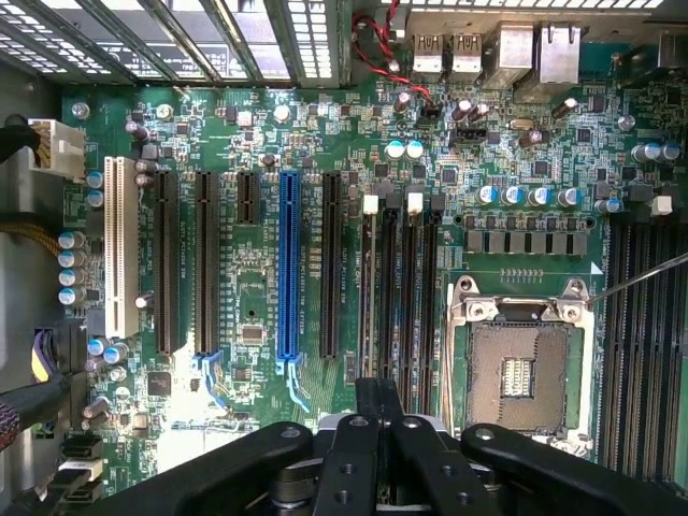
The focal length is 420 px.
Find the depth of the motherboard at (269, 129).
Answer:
Close to 209 mm.
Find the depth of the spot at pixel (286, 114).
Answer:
Close to 207 mm.
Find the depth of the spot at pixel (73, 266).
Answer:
Close to 206 mm.
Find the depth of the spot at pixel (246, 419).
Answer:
Close to 217 mm.
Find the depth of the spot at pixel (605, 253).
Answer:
Close to 210 mm.
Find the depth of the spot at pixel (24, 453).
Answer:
Close to 203 mm.
